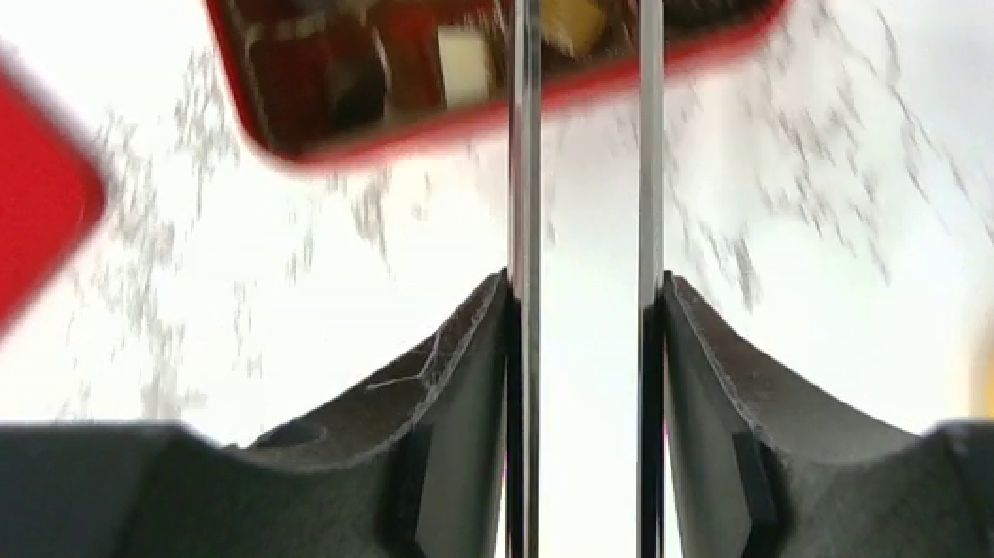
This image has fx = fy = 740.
Check whether the lid at (46, 185) sits less than 5.4 inches away from the jaw tips.
Answer:
No.
